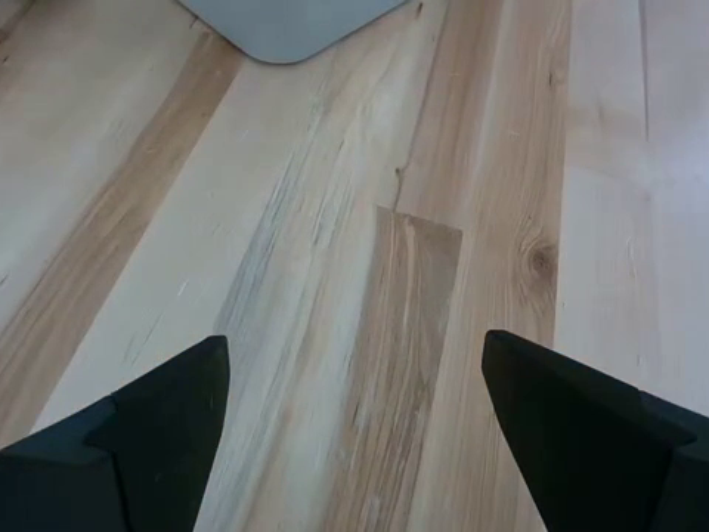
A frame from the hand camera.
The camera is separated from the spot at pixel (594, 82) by 28.7 centimeters.
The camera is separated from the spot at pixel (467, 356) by 19.1 centimeters.
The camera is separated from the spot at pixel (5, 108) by 21.4 centimeters.
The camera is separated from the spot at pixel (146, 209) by 20.0 centimeters.
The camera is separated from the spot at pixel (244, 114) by 23.6 centimeters.
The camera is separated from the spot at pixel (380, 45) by 27.7 centimeters.
